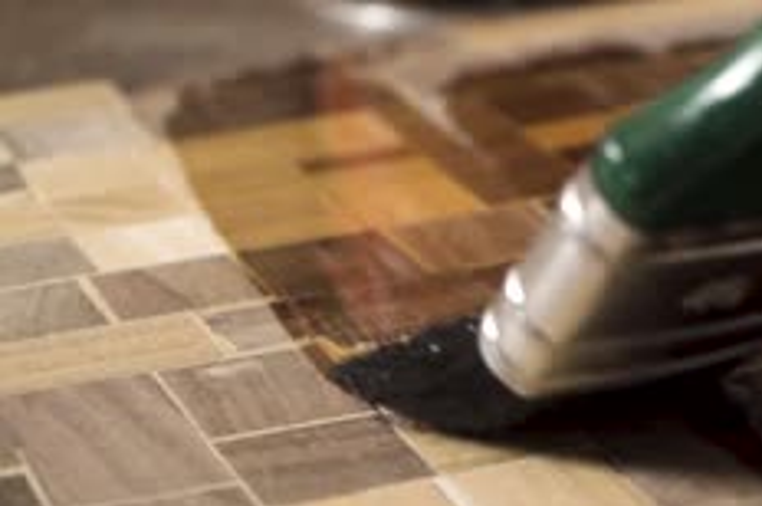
The brush bristle at (438, 382) appears at a camera distance of 46.8 cm.
The actual distance between the paint brush at (678, 238) and the brush bristle at (438, 382) is close to 4.9 cm.
